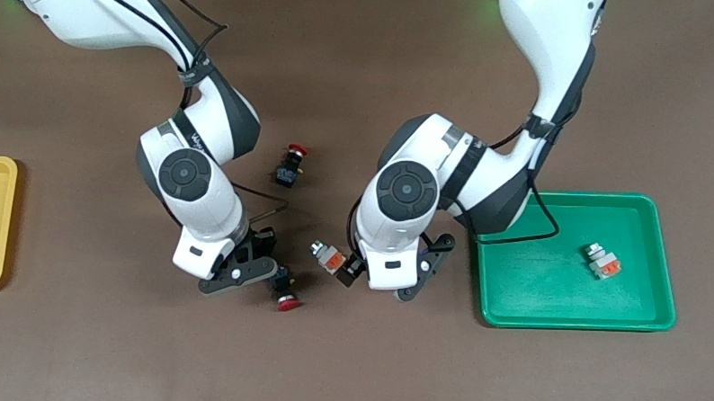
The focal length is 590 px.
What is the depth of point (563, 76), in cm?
66.4
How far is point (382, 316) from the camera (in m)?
1.046
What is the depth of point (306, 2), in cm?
127.6
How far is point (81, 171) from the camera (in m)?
1.155
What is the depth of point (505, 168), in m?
0.699
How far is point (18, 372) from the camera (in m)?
1.022
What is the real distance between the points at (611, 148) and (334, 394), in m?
0.718
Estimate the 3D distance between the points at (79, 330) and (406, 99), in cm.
76.7
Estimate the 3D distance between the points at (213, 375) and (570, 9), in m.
0.775
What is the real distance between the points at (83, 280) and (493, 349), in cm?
74.6
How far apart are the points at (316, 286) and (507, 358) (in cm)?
35.2
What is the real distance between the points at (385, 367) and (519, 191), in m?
0.455
